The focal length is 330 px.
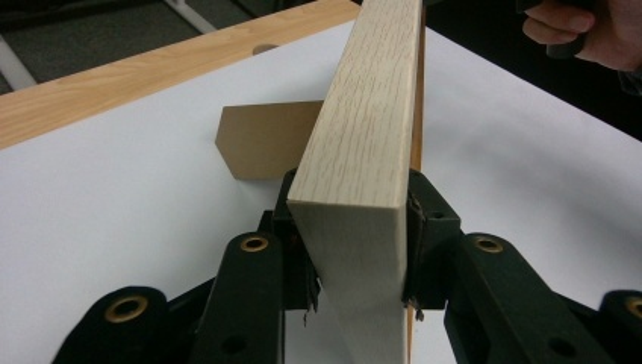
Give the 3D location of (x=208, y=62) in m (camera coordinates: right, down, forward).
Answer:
(-0.144, -0.152, 0.416)

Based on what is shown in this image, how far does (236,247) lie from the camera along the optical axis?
0.238 ft

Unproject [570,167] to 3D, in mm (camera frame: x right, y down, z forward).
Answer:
(288, -17, 377)

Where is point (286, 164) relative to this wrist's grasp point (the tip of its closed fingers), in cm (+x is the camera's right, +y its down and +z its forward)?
(-3.7, -2.2, 15.1)

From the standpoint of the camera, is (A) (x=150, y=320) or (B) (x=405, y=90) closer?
(A) (x=150, y=320)

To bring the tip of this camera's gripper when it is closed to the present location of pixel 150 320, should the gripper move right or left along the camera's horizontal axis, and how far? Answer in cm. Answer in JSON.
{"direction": "left", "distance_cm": 3.9}

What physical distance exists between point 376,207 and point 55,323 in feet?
0.76

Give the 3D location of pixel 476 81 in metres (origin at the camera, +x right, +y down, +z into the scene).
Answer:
(0.220, -0.144, 0.465)

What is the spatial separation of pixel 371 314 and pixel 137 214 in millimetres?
221

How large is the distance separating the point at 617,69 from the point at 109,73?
488mm

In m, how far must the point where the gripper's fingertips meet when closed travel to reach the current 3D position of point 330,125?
0.04

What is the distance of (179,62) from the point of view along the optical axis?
0.41 metres

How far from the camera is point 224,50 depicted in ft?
1.44

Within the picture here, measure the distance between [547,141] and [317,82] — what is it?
0.958ft

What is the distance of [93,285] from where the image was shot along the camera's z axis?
21.4cm

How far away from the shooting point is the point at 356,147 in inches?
2.88

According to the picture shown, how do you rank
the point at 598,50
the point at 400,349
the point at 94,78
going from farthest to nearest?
the point at 94,78, the point at 598,50, the point at 400,349

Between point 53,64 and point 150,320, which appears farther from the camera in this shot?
point 53,64

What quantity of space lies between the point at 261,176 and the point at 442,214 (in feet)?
0.70

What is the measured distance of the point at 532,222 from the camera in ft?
1.03

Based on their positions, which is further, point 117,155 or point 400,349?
point 117,155

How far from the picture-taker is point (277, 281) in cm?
6.2

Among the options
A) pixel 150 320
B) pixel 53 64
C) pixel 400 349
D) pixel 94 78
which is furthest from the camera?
pixel 53 64

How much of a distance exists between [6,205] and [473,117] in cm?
46.1

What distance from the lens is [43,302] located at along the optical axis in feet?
0.67

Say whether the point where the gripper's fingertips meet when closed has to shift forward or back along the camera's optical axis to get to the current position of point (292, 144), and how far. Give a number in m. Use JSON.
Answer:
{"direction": "forward", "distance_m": 0.148}

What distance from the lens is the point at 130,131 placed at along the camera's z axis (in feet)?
0.99
